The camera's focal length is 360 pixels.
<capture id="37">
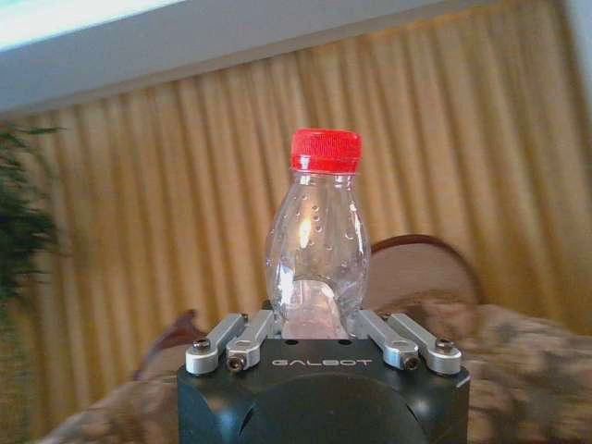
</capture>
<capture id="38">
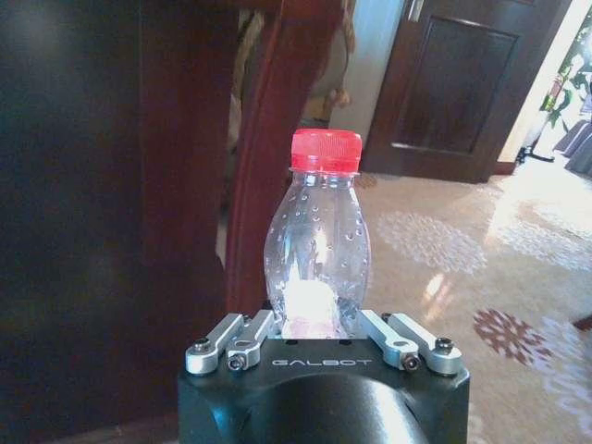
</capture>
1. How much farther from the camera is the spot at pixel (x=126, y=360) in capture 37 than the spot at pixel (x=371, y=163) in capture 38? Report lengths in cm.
46
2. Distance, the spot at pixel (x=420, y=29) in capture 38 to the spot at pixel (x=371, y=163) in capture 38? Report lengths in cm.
66
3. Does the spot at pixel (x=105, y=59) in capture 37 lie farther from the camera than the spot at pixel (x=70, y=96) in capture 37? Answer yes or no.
No
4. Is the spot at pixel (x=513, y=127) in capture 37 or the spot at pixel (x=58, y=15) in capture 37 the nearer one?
spot at pixel (x=58, y=15) in capture 37
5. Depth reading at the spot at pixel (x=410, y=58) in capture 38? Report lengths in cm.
168
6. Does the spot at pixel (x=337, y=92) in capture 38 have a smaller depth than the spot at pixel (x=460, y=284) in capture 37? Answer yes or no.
Yes
